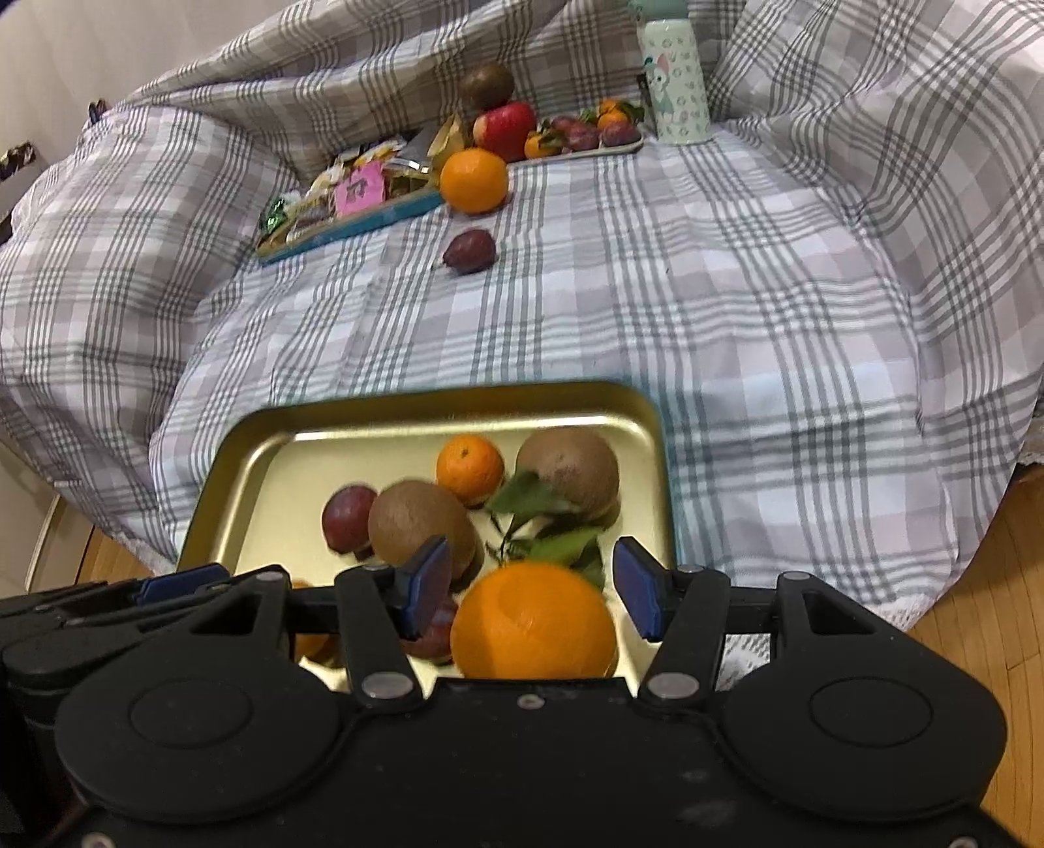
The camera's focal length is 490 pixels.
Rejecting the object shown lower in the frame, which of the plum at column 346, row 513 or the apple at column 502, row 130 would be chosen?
the apple

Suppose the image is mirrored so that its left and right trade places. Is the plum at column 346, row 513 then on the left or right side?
right

